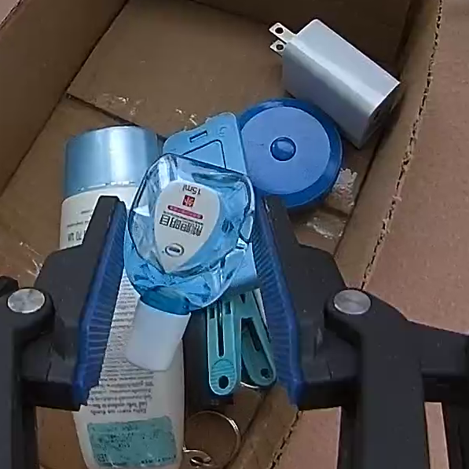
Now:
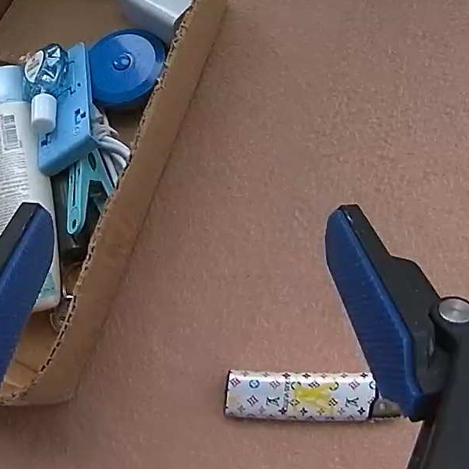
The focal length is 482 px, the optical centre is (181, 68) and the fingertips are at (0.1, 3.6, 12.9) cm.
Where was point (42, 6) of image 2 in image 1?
[157, 36]
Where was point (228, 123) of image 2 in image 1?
[403, 238]
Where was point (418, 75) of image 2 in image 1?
out of view
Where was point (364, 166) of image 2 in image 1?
out of view
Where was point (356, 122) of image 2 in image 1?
out of view
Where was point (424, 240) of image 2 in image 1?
out of view
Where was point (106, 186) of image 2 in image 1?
[261, 329]
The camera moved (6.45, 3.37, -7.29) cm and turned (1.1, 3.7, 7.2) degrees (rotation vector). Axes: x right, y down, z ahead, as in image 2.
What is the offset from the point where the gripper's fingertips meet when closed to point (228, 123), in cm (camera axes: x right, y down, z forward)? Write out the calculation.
Same point in image 1: (403, 238)
Lens distortion: too large to triangulate
Estimated depth ≈ 25.5 cm
Right of the camera = (x - centre x) × depth / focal length = (228 - 181) × 25.5 / 482 = 2.5 cm
Down from the camera = (y - centre y) × depth / focal length = (123 - 68) × 25.5 / 482 = 2.9 cm
From the fingertips = (right, down, depth) - fingertips = (2.5, 2.9, 25.5) - (0.1, 3.6, 12.9) = (2.4, -0.7, 12.6) cm
Between the fingers? no
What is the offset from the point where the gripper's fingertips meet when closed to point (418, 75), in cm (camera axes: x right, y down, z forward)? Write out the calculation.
Same point in image 1: out of view, so can't triangulate
Estimated depth ≈ 24.6 cm
Right of the camera ≈ 13.2 cm
Down from the camera ≈ 0.4 cm
From the fingertips = (right, down, depth) - fingertips = (13.2, 0.4, 24.6) - (0.1, 3.6, 12.9) = (13.1, -3.2, 11.7) cm
Between the fingers? no
